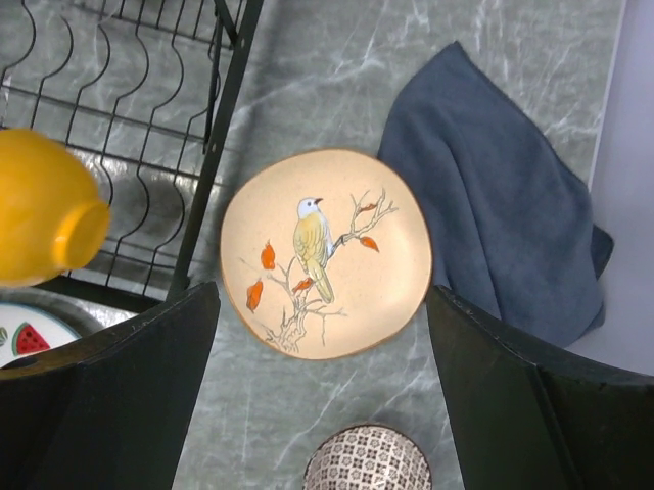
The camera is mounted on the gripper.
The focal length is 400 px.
- would 200mm of forward travel leave the gripper short of the cream bird plate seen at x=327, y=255
Reply YES or NO.
= NO
